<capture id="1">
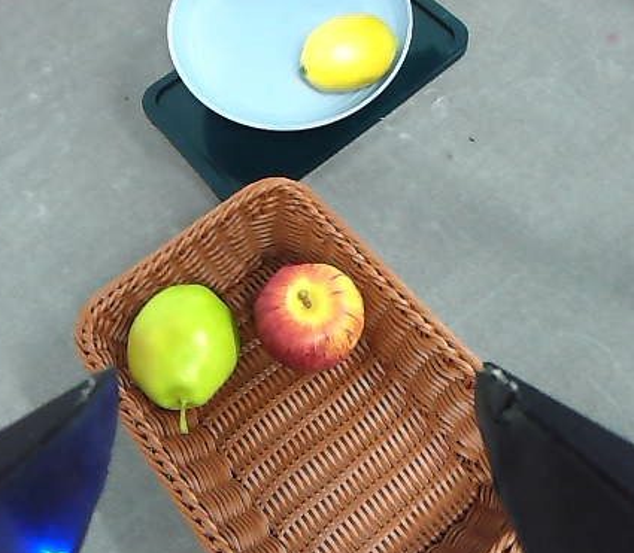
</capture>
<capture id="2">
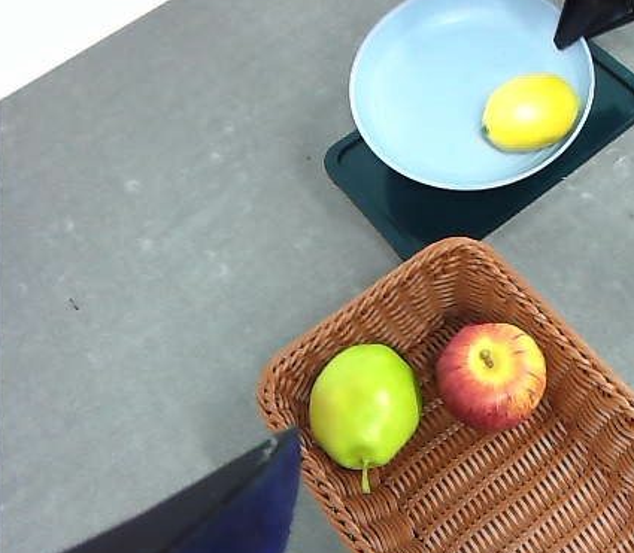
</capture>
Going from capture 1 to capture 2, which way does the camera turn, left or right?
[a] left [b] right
a

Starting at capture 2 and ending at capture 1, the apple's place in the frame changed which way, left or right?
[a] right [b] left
b

